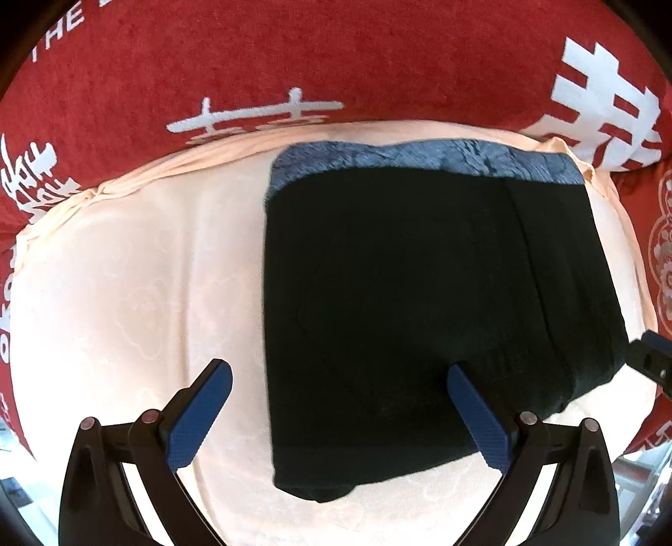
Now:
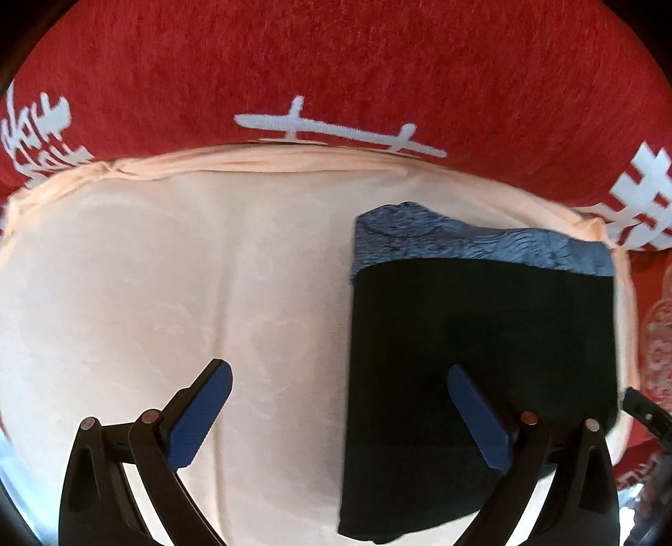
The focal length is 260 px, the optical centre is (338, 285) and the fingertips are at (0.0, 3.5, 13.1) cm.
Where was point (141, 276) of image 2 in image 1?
[120, 270]
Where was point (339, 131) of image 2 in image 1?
[241, 113]
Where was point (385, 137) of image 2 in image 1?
[279, 106]
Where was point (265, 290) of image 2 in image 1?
[212, 258]
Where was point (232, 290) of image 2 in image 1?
[189, 264]
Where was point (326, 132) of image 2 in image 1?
[232, 118]
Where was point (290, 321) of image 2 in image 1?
[231, 277]
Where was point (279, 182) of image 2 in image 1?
[220, 172]
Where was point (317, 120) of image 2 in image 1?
[222, 111]
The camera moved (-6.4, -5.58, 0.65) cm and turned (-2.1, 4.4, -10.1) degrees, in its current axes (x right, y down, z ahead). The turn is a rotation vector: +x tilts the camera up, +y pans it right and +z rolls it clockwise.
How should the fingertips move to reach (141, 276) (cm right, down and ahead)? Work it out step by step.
In image 1: (120, 270)
Lens distortion: too large to triangulate
Depth by eye ≈ 17.4 cm
Right of the camera ≈ -16.7 cm
Down from the camera ≈ -0.8 cm
Offset = (right, down, depth) - fingertips = (-16.7, -0.8, 17.4) - (0.0, 3.5, 13.1) = (-16.7, -4.3, 4.3) cm
Between the fingers? no
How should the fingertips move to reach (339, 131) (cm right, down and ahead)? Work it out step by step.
In image 1: (241, 113)
Lens distortion: too large to triangulate
Depth by eye ≈ 14.5 cm
Right of the camera ≈ 0.1 cm
Down from the camera ≈ -9.8 cm
Offset = (right, down, depth) - fingertips = (0.1, -9.8, 14.5) - (0.0, 3.5, 13.1) = (0.1, -13.3, 1.4) cm
Between the fingers? no
